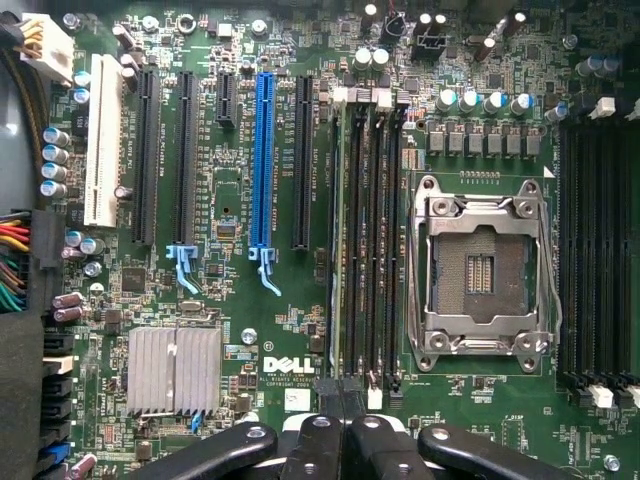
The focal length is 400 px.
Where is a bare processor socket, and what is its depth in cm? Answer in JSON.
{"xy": [480, 275], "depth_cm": 20.9}
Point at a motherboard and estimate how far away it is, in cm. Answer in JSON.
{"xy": [301, 60], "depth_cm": 21.3}
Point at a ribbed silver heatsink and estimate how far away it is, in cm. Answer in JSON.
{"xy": [172, 369], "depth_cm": 19.8}
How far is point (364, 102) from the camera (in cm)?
19.3
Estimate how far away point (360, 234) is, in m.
0.208
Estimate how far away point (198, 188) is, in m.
0.209
